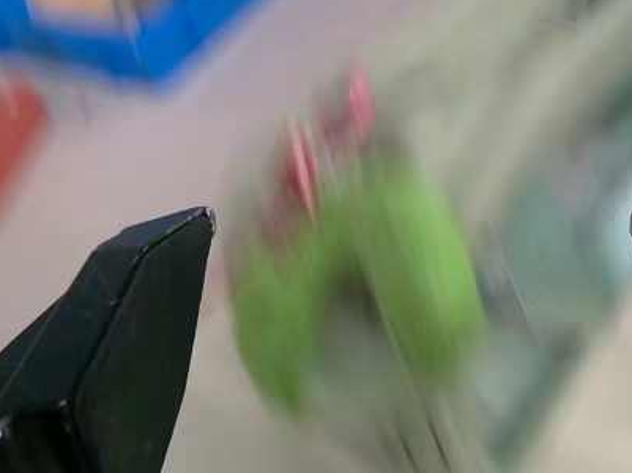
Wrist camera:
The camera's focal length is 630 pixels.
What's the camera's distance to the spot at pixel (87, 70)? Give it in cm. The camera is 51.2 centimetres from the spot at pixel (87, 70).
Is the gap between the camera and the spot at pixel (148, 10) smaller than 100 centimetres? yes
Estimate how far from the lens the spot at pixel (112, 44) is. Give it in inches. I'd say 17.9 inches.
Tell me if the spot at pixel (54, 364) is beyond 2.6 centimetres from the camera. yes
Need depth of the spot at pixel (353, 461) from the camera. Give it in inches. 10.4 inches or so.
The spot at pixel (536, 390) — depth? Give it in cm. The spot at pixel (536, 390) sits about 23.2 centimetres away.
